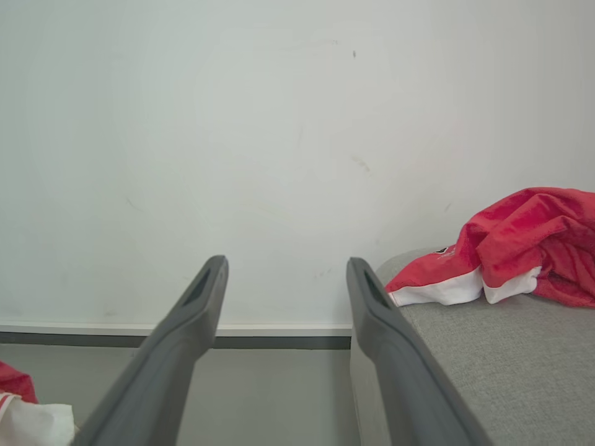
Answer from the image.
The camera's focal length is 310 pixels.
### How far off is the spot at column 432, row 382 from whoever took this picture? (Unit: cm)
Somewhere near 6.0cm.

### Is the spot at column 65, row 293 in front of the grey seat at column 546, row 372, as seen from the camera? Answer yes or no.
no

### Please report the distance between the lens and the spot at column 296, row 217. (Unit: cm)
About 56.3cm from the camera.

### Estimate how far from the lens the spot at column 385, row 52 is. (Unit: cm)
45.8cm from the camera.

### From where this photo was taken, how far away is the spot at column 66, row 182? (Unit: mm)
Close to 544mm.

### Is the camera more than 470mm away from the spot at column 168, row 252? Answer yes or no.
yes

